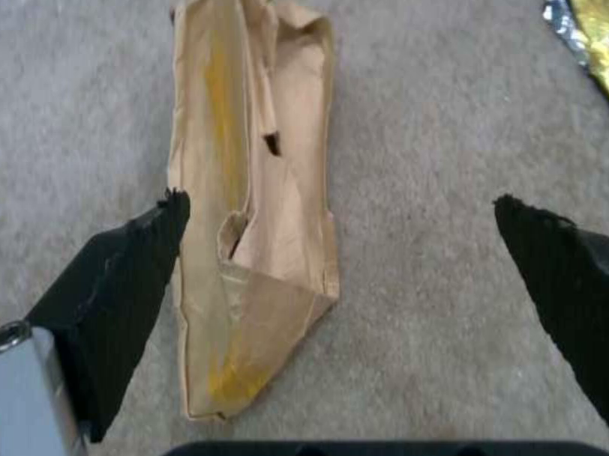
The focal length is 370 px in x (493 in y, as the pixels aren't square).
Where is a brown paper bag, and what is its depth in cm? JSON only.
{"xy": [254, 279], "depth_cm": 15.8}
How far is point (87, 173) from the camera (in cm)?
23.1
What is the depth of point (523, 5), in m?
0.269
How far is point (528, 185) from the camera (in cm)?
22.9
